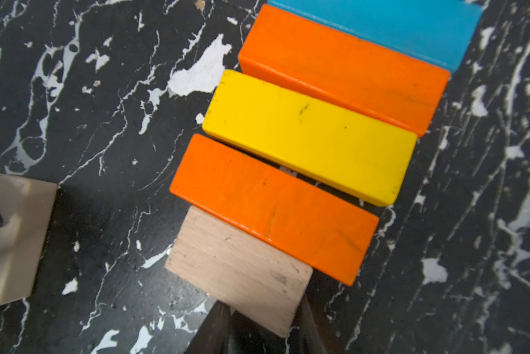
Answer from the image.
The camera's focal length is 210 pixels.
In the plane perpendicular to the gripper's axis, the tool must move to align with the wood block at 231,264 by 15 mm left and 22 mm up.
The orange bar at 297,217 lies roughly 42 mm from the fingertips.
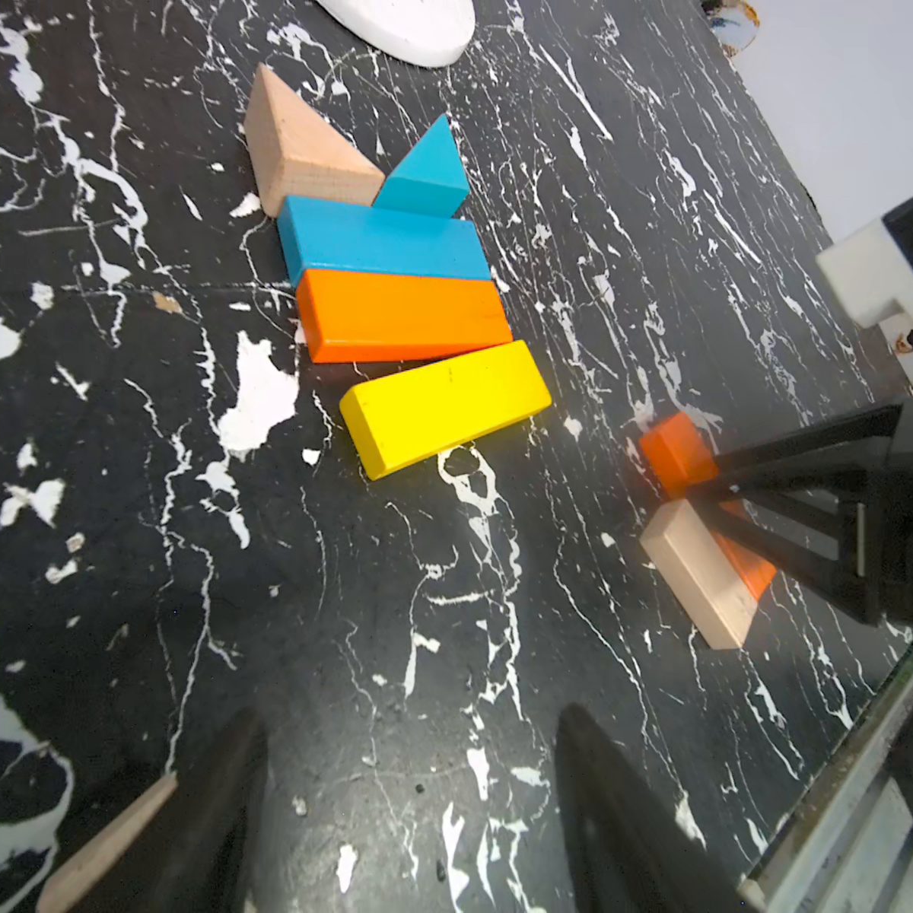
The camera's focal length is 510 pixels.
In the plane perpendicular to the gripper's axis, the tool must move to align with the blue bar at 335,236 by 29 mm left and 66 mm up.
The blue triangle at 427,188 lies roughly 185 mm from the fingertips.
